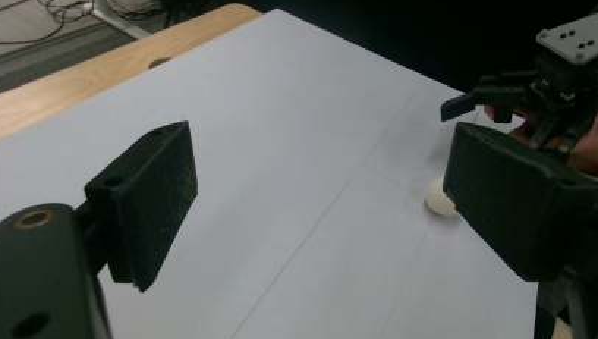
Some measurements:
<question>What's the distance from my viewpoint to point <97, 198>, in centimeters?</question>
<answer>6.6</answer>
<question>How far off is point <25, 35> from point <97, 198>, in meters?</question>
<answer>2.093</answer>
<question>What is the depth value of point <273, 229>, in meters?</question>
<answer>0.292</answer>
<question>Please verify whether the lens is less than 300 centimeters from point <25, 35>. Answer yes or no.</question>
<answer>Yes</answer>
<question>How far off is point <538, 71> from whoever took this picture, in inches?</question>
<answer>12.3</answer>
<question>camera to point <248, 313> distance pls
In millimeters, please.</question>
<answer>241</answer>
